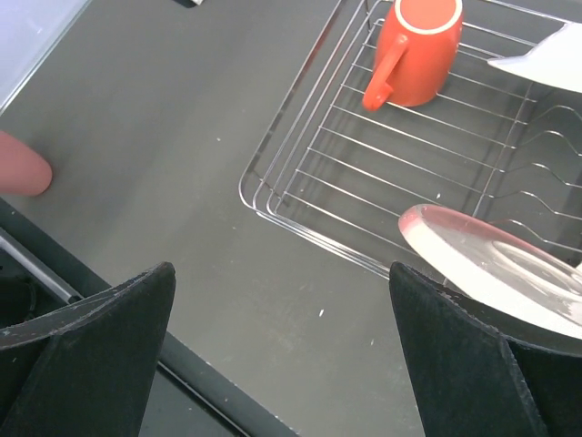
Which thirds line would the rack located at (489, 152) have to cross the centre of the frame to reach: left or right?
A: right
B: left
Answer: B
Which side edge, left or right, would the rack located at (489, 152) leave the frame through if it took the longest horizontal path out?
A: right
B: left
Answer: B
